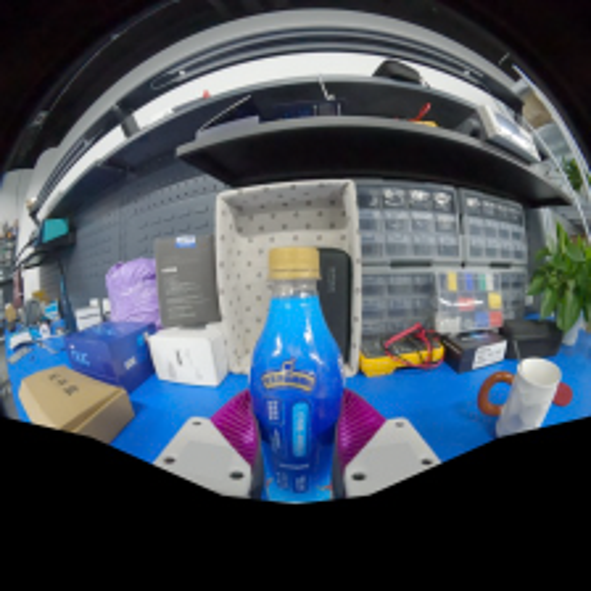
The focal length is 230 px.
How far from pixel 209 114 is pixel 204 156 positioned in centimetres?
24.9

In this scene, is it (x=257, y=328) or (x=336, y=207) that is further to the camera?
(x=257, y=328)

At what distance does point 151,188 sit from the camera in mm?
649

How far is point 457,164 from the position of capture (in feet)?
1.221

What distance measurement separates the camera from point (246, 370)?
0.427m

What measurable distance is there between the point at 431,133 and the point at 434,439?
0.471 m

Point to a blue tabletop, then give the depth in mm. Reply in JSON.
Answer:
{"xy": [159, 402], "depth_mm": 306}

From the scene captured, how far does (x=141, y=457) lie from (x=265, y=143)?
0.534 m

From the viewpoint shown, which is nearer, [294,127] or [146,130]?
[294,127]

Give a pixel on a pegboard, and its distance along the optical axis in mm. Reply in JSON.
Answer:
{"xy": [191, 209], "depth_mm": 642}

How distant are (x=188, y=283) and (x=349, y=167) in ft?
1.527

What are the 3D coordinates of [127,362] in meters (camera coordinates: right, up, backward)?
(-0.312, -0.127, -0.324)

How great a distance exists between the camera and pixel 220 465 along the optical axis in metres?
0.061

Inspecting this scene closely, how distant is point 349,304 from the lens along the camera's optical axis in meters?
0.381

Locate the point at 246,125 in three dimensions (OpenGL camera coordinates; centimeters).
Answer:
(-10.2, 34.1, -36.3)

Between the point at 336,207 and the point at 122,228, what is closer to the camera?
the point at 336,207

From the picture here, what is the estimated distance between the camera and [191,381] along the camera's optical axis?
37.7cm

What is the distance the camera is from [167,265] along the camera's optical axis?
42.6 cm

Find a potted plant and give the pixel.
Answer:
(560,275)

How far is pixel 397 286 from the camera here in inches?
17.83
